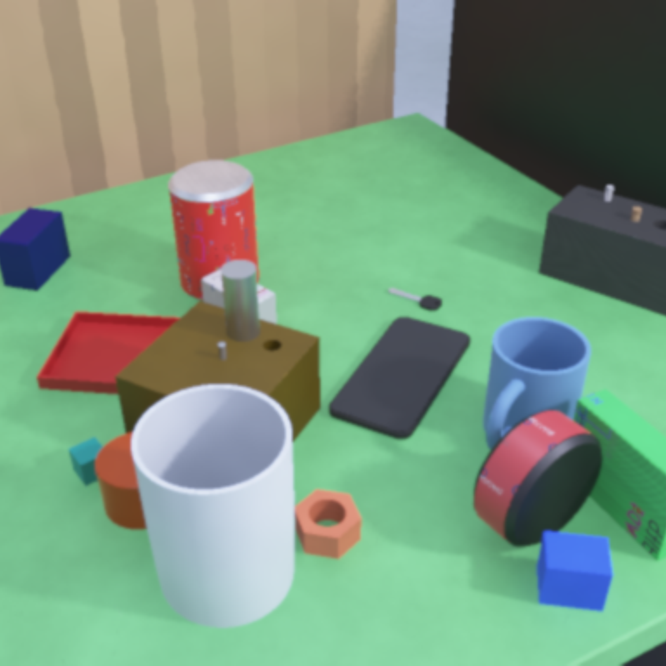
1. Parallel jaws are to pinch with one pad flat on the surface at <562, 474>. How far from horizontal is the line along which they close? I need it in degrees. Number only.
0
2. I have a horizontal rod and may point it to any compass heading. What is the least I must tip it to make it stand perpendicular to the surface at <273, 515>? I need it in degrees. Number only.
1
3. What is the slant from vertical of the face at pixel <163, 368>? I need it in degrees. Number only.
90
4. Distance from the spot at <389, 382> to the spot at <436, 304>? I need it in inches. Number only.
4.9
